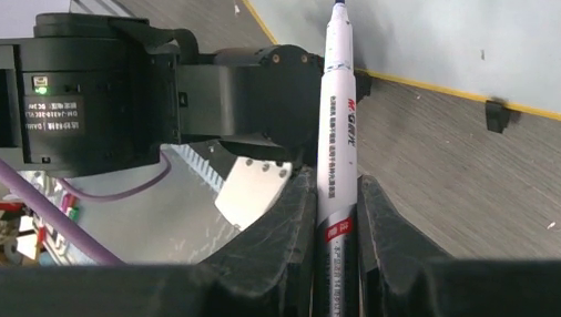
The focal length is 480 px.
The surface at 375,221 has a depth from the camera of 10.0 cm.
From the lens, the surface at 85,220 is about 96.8 cm away.
The distance from the camera to the surface at 211,166 is 66.8 cm.
